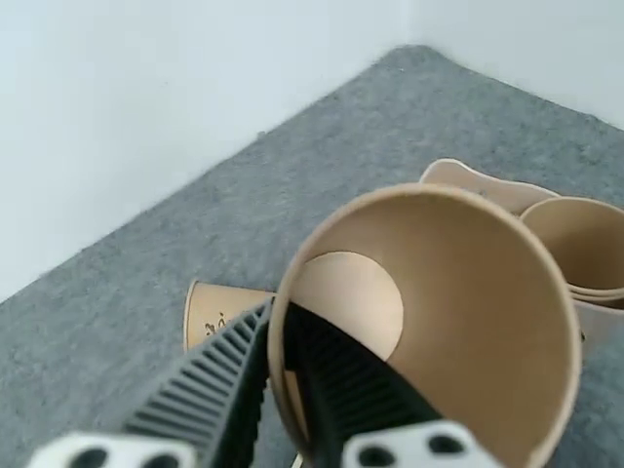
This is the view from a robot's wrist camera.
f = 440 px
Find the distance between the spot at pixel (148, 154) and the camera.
Estimated at 51.6 centimeters.
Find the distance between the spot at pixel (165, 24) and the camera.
Estimated at 44.9 centimeters.
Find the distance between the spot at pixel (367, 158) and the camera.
Estimated at 47.9 centimeters.
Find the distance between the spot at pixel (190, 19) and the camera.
Estimated at 46.6 centimeters.
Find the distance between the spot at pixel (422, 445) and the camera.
Estimated at 7.4 centimeters.
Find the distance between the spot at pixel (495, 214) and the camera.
Estimated at 12.9 centimeters.
